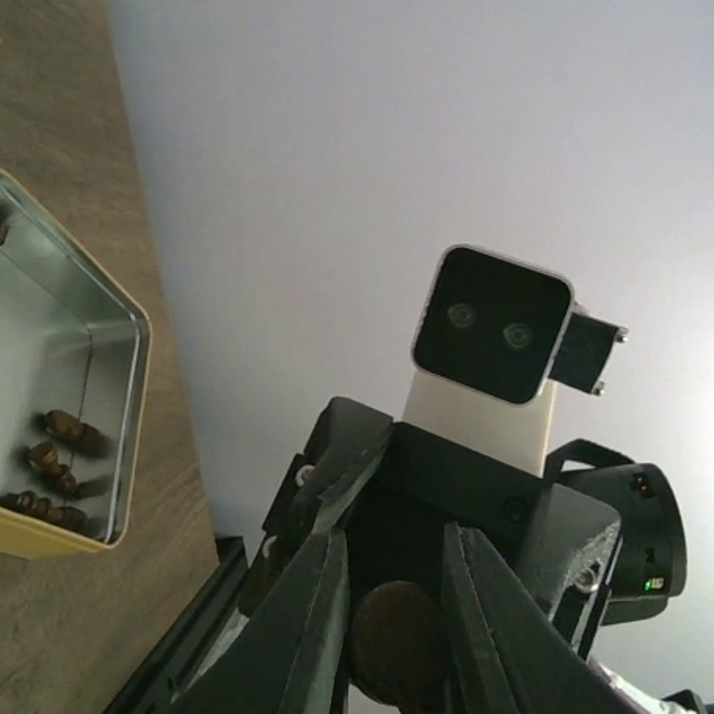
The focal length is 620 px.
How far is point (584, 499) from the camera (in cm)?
16.9
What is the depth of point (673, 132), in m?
0.631
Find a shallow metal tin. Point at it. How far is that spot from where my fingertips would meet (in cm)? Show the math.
Where the fingertips would meet: pixel (396, 566), depth ≈ 9.5 cm
Shallow metal tin: pixel (35, 333), depth ≈ 43.0 cm
Ahead = object depth - fingertip depth = 43.0 - 9.5 = 33.5 cm
Right of the fingertips ≈ -25.3 cm
Down from the fingertips ≈ -4.1 cm
Straight-line distance = √(ahead² + right² + down²) = √(33.5² + (-25.3)² + (-4.1)²) = 42.2 cm
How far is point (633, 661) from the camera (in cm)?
71.1
